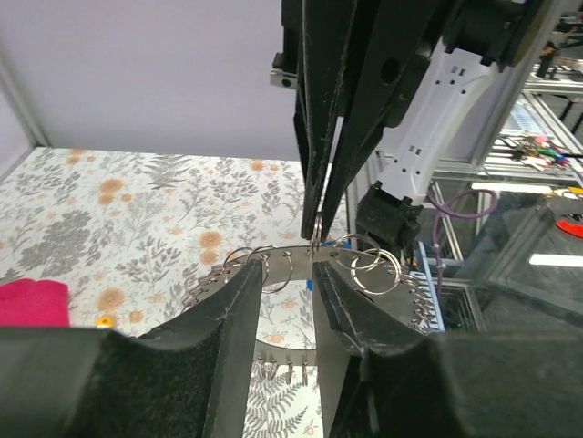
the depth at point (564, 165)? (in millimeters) The camera is 811 mm from point (564, 165).
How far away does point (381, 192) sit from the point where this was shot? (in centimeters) I'd estimate 50.4 cm.
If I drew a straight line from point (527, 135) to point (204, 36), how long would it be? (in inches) Close to 31.6 in.
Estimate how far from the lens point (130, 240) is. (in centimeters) Depth: 61.9 cm.
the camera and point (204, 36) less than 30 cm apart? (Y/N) N
